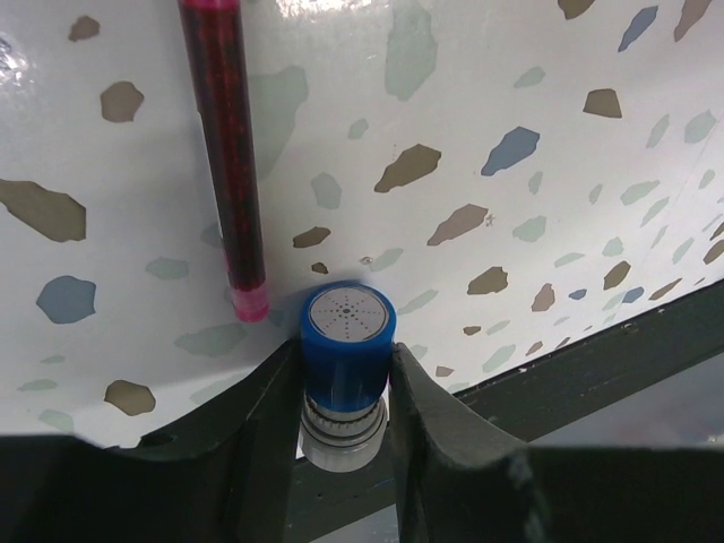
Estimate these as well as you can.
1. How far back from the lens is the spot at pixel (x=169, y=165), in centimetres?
9.1 centimetres
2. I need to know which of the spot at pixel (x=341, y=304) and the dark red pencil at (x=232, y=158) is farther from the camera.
the spot at pixel (x=341, y=304)
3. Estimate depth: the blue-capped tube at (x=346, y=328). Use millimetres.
123 millimetres
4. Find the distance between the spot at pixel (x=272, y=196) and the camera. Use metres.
0.106 metres
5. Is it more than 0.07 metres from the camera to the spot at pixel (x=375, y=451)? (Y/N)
Y
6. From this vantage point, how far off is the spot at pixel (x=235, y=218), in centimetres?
9.7 centimetres
